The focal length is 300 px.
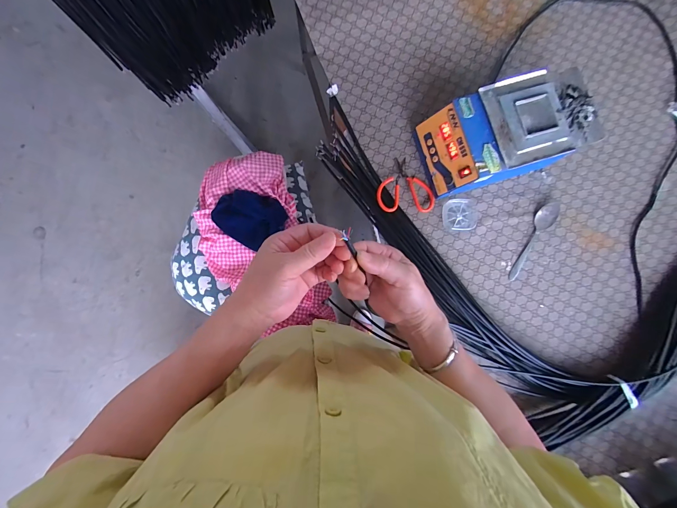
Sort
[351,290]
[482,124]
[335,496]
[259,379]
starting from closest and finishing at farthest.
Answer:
[335,496]
[259,379]
[351,290]
[482,124]

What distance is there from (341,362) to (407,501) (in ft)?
0.47

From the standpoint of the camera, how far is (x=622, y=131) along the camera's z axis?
1.707 ft

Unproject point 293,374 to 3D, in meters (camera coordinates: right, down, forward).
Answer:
(-0.041, 0.112, 0.278)

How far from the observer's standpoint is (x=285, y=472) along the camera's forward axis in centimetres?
18.2

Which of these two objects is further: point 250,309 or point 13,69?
point 13,69

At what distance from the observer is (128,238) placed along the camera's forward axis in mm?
1147

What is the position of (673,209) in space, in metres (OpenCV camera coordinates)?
(0.551, -0.073, 0.495)

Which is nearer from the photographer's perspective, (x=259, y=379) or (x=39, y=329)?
(x=259, y=379)

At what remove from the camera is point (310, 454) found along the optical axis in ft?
0.65

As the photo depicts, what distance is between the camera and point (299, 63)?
117.5 cm

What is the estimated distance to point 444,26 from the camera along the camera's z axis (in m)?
0.56

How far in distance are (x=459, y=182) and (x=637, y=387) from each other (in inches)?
16.38

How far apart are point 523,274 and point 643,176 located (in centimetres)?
25.4

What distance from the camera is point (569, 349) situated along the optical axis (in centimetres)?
51.6

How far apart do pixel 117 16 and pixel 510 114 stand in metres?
0.81

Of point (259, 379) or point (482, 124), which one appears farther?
point (482, 124)

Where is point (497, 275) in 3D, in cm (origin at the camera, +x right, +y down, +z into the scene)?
(28.7, 3.9, 54.2)

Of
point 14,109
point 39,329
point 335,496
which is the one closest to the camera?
point 335,496

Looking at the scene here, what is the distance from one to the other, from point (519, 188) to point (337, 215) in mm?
715

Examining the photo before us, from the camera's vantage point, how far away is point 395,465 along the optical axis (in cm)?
19.4

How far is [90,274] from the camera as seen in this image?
1122 mm

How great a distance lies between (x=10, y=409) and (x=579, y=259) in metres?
1.67
